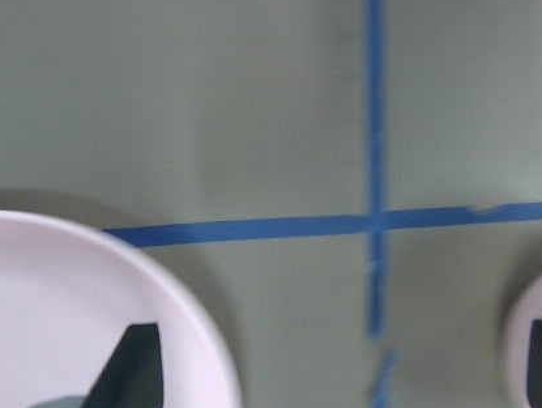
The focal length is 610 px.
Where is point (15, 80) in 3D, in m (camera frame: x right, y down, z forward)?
(-0.106, -0.051, 0.257)

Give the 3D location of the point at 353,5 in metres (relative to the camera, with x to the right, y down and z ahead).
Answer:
(0.038, -0.092, 0.280)

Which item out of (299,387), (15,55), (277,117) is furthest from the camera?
(299,387)

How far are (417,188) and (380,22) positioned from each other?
0.272ft

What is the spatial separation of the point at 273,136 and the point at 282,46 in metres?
0.041

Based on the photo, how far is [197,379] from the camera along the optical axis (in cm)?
28.0

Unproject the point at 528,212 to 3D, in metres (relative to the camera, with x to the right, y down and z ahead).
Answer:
(0.137, 0.005, 0.320)

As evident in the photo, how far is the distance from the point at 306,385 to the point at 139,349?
0.641ft

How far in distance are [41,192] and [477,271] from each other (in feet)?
0.714

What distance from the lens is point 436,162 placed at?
30.3 cm

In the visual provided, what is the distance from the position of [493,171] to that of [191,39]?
0.165 m

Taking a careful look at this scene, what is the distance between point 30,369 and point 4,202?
0.246 feet

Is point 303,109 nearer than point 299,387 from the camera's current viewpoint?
Yes

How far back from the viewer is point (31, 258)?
0.263 m

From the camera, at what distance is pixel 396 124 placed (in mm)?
295

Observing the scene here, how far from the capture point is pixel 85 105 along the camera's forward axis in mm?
265

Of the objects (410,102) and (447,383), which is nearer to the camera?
(410,102)

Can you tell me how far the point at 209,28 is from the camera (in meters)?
0.269

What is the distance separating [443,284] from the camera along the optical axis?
1.038 ft

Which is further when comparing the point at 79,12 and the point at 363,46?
the point at 363,46

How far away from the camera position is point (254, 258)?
0.292m

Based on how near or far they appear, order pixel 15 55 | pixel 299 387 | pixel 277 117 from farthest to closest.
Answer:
1. pixel 299 387
2. pixel 277 117
3. pixel 15 55

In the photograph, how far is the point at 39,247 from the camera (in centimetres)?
25.9
